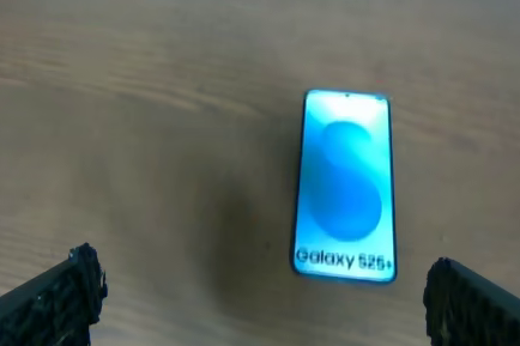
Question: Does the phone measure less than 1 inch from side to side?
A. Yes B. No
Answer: B

